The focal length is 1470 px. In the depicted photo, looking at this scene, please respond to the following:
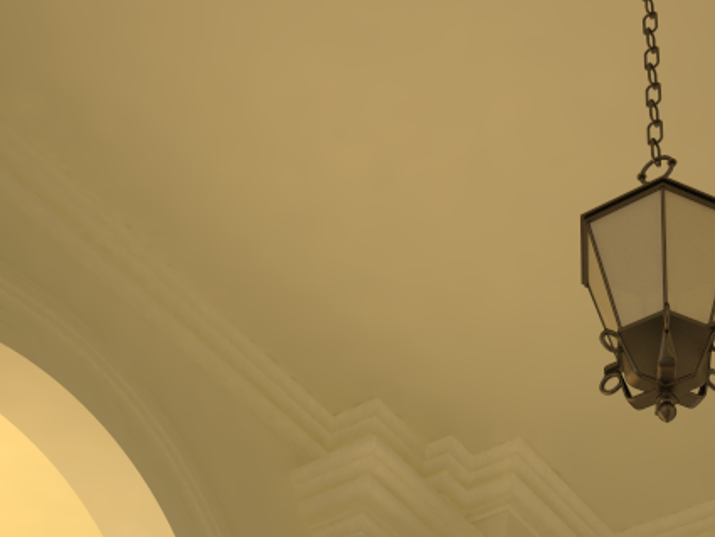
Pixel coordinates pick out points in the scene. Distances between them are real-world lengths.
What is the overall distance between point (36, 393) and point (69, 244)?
2.61ft

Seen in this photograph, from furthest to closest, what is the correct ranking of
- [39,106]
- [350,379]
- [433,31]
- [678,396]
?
[350,379] > [39,106] > [433,31] > [678,396]

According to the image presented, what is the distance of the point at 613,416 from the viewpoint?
758 cm

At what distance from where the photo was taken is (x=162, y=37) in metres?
6.25

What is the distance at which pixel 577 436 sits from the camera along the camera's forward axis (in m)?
7.71

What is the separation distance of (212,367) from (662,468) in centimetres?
248

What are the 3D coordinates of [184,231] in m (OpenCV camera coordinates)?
(-0.80, -0.16, 6.97)

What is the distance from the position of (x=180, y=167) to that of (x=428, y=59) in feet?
4.09

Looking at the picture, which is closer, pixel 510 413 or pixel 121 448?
pixel 121 448

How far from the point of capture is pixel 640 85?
6189 mm

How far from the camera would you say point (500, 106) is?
633 centimetres

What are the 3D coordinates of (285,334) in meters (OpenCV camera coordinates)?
(-0.36, 0.33, 7.38)

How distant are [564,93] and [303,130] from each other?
3.66 feet

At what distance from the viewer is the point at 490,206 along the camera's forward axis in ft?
22.0

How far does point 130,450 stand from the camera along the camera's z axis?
6423mm

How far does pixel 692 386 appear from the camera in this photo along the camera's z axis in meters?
3.81

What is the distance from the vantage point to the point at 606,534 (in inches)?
322

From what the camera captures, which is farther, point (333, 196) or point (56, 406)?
point (333, 196)

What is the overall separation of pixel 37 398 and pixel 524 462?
273 cm

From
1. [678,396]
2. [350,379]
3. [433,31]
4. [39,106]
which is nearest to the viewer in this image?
[678,396]

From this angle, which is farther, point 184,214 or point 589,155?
point 184,214

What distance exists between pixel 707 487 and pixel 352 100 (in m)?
3.07

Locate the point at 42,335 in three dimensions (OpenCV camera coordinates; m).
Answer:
(-1.34, 0.29, 6.33)
